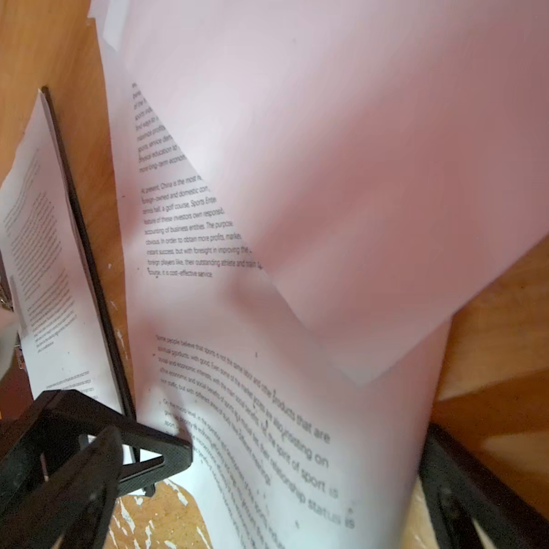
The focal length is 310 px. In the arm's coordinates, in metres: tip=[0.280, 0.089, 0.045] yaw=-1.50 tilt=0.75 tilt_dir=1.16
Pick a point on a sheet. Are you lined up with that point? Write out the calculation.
Sheet: pixel (394, 138)
Going straight down, the gripper lands at: (321, 395)
Gap right in the picture ≈ 0.024 m
Gap up in the picture ≈ 0.085 m
Picture right, in the arm's axes = (cos(yaw), sin(yaw)) = (cos(-1.50), sin(-1.50)) = (0.071, -0.997)
Picture up, in the arm's axes = (-sin(yaw), cos(yaw)) = (0.997, 0.071)
Move = gap right · picture right + gap up · picture up = 0.024 · (0.071, -0.997) + 0.085 · (0.997, 0.071) = (0.086, -0.018) m
New position = tip + move = (0.280, 0.089) + (0.086, -0.018) = (0.366, 0.071) m
Distance to move = √(0.086² + (-0.018)²) = 0.088 m
Lined up (within 0.02 m)? 0.088 ≥ 0.02, so no
